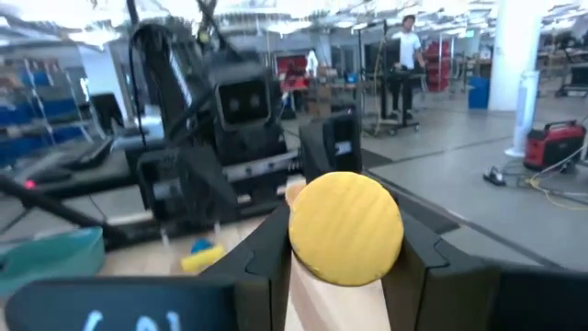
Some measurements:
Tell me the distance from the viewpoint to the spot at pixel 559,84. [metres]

4.333

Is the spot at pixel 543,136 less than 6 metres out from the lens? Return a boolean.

true

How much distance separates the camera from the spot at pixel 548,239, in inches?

73.3

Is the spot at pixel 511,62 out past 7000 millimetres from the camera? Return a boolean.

false

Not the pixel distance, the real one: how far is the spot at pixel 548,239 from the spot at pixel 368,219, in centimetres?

241.2

